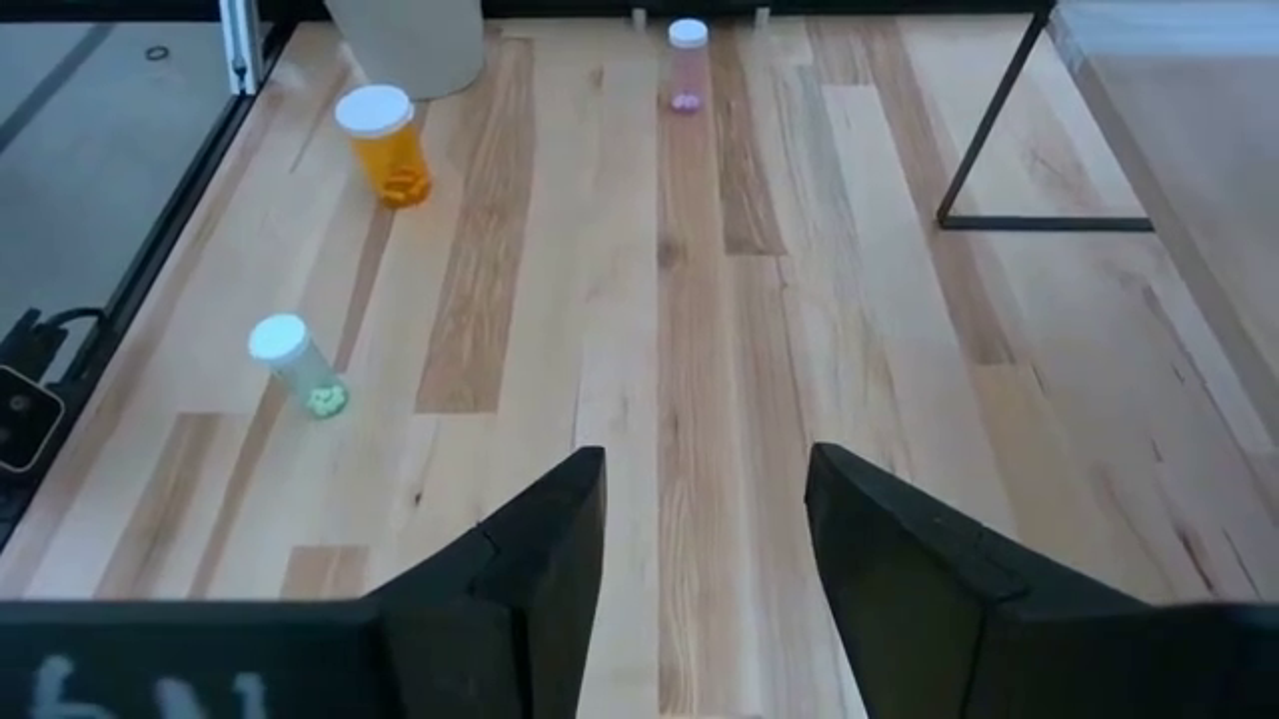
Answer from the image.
Prompt: If the photo is revealed on screen with an upward wipe, which of the small orange bottle at (374, 108) or the cap at (276, 338) shows up first?
Response: The cap

Prompt: Turn the image a quarter turn counterclockwise. Which of the small orange bottle at (374, 108) or the cap at (276, 338) would then be further left?
Response: The small orange bottle

